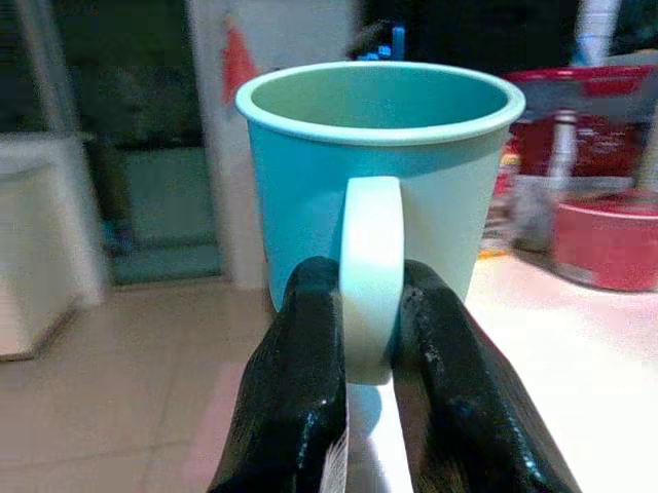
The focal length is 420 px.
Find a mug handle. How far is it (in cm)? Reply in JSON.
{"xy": [371, 277], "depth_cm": 7.7}
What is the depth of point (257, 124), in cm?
11.0
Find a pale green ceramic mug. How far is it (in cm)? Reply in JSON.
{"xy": [375, 153], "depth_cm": 9.5}
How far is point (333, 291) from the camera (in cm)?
7.7
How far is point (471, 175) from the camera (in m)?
0.11
